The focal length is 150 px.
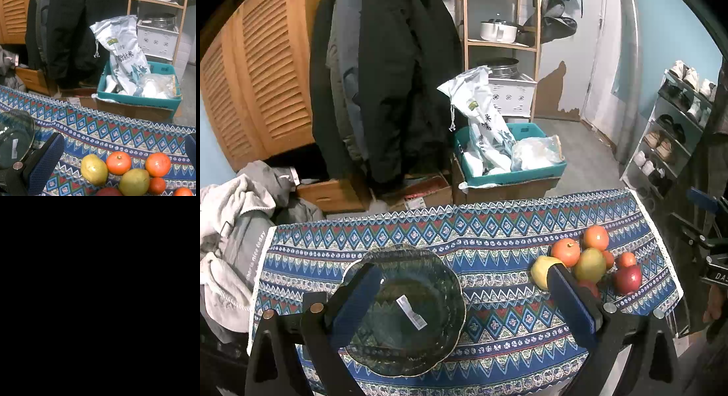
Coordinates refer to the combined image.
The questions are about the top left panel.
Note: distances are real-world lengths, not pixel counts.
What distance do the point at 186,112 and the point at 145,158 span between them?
0.761 metres

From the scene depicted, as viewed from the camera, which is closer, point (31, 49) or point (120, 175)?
point (120, 175)

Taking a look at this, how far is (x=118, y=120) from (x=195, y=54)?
56.65 inches

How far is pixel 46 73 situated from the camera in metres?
0.974

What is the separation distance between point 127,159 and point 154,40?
0.606 m

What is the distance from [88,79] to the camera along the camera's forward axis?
1.012 m

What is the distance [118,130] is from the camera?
43.1 cm

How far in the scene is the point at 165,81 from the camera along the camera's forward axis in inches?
21.04

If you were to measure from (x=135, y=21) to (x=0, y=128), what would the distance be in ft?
2.302

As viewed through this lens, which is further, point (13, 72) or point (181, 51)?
point (13, 72)

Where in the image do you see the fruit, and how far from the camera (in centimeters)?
(134,180), 28.0 centimeters

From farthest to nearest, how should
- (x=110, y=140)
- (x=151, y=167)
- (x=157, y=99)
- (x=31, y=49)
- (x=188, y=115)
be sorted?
(x=188, y=115), (x=31, y=49), (x=157, y=99), (x=110, y=140), (x=151, y=167)

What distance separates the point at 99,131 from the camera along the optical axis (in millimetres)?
439

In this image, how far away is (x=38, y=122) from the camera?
1.575ft

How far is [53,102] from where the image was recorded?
1.726 feet

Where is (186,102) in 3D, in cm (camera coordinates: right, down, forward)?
(68.5, 3.5, 100.6)

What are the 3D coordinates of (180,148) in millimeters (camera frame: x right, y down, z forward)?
(234, 153, 369)

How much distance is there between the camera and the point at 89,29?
0.625 metres
